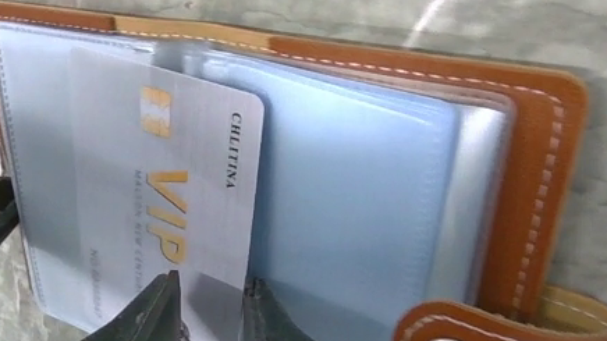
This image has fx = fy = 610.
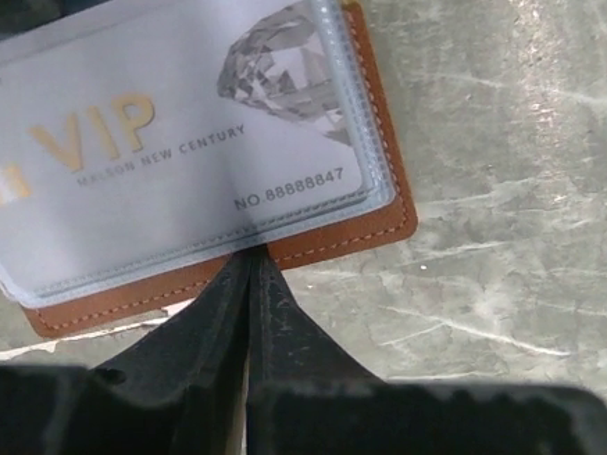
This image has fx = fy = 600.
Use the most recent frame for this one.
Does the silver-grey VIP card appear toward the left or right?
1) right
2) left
2
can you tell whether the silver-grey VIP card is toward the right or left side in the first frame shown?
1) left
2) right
1
